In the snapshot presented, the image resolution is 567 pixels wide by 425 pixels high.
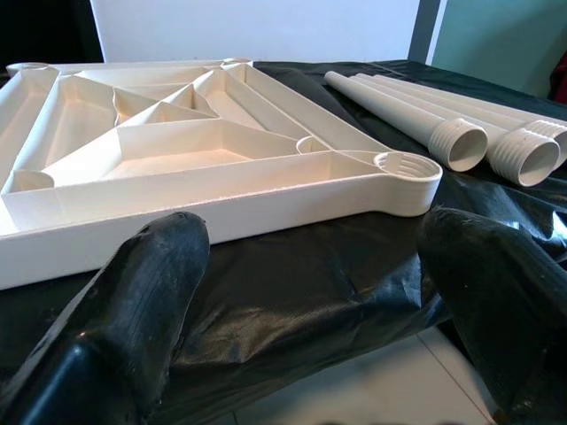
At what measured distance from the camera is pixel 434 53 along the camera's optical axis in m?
0.940

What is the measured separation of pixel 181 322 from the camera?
8.0 cm

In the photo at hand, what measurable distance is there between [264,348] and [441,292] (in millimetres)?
122

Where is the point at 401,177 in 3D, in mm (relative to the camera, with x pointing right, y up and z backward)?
(82, 25, -257)

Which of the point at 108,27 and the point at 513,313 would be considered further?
the point at 108,27

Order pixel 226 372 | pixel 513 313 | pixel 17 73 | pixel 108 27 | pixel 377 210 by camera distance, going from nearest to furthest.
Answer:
pixel 513 313
pixel 226 372
pixel 377 210
pixel 17 73
pixel 108 27

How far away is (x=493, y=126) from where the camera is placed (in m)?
0.359

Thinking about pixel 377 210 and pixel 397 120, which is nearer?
pixel 377 210

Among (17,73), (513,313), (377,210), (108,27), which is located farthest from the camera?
(108,27)

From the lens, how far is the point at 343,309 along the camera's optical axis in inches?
8.06

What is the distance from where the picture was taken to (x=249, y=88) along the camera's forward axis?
45.1 centimetres

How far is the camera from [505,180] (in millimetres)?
339

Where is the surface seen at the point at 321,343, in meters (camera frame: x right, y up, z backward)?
(0.019, -0.074, -0.200)

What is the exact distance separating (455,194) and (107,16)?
0.775m

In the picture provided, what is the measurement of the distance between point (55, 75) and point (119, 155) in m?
0.230

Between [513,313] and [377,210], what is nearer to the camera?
[513,313]

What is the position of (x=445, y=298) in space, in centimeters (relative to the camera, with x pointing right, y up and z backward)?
(3.8, -2.1, -8.5)

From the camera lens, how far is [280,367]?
0.636 ft

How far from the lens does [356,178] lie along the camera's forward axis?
246 mm

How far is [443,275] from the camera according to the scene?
0.086m

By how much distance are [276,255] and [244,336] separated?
58 mm

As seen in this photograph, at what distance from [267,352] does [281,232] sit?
3.30 inches

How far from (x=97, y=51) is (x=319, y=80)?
480 millimetres
